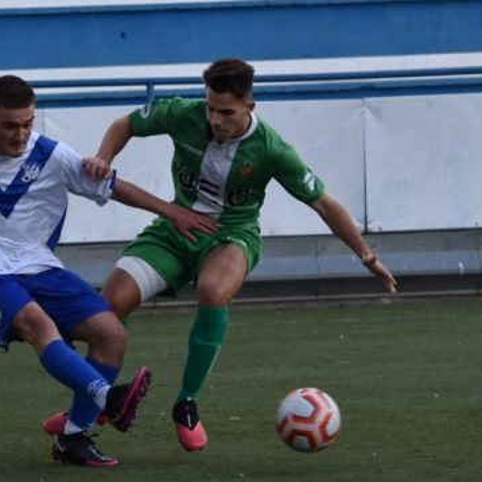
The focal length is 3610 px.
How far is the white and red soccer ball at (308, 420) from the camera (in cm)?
1458.6
